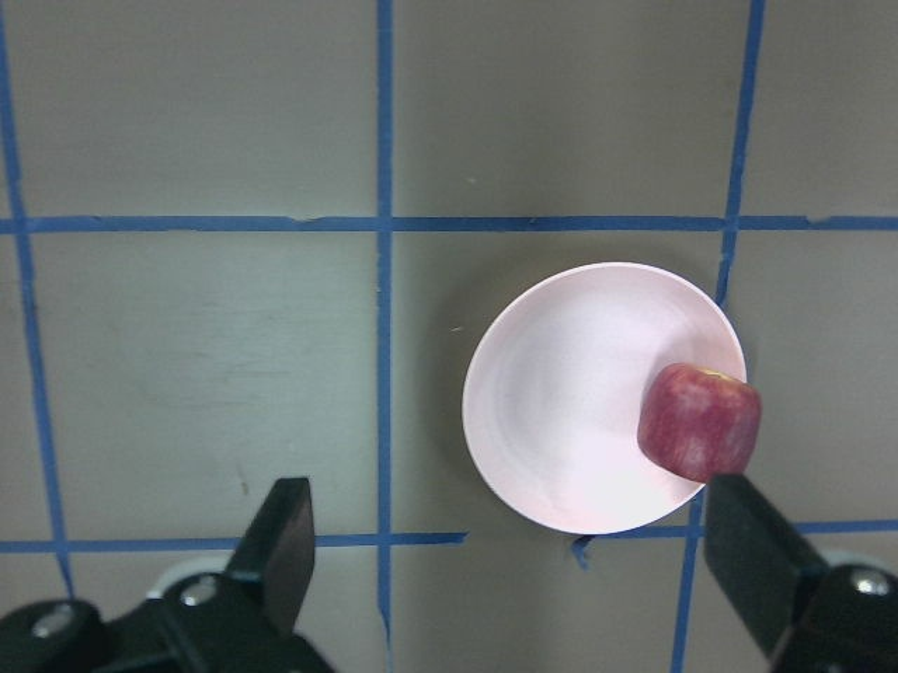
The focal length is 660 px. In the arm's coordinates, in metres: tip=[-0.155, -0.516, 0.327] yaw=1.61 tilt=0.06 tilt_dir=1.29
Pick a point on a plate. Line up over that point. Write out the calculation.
Plate: at (566, 363)
Where the gripper would land: (462, 292)
Offset right in the image ~ 0.073 m
Offset up in the image ~ -0.054 m
Image right, in the arm's axes = (cos(yaw), sin(yaw)) = (cos(1.61), sin(1.61)) = (-0.039, 0.999)
Image up, in the arm's axes = (-sin(yaw), cos(yaw)) = (-0.999, -0.039)
Move = offset right * image right + offset up * image up = 0.073 * (-0.039, 0.999) + (-0.054) * (-0.999, -0.039) = (0.051, 0.075) m
Goal = tip + move = (-0.155, -0.516) + (0.051, 0.075) = (-0.104, -0.441) m
Distance to move = sqrt(0.051**2 + 0.075**2) = 0.091 m
Already lined up (within 0.02 m)? 0.091 >= 0.02, so no
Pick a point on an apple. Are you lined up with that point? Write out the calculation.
Apple: at (699, 417)
Where the gripper would land: (462, 292)
Offset right in the image ~ 0.146 m
Offset up in the image ~ -0.074 m
Image right, in the arm's axes = (cos(yaw), sin(yaw)) = (cos(1.61), sin(1.61)) = (-0.039, 0.999)
Image up, in the arm's axes = (-sin(yaw), cos(yaw)) = (-0.999, -0.039)
Move = offset right * image right + offset up * image up = 0.146 * (-0.039, 0.999) + (-0.074) * (-0.999, -0.039) = (0.068, 0.149) m
Goal = tip + move = (-0.155, -0.516) + (0.068, 0.149) = (-0.087, -0.367) m
Distance to move = sqrt(0.068**2 + 0.149**2) = 0.164 m
Lined up (within 0.02 m)? 0.164 >= 0.02, so no
